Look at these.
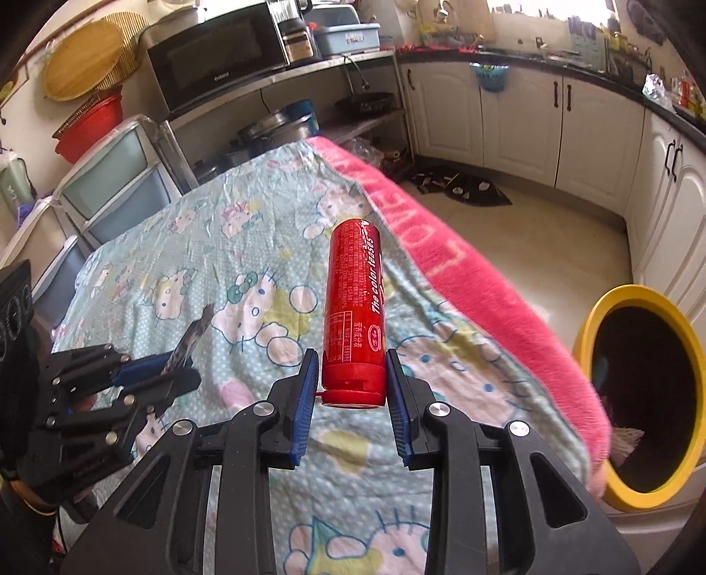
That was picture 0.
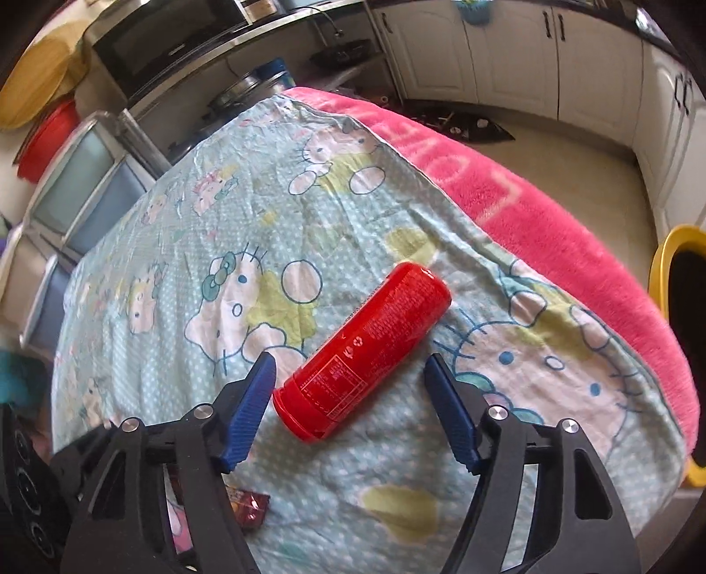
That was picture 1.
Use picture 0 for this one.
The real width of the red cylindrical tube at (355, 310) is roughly 2.6 centimeters.
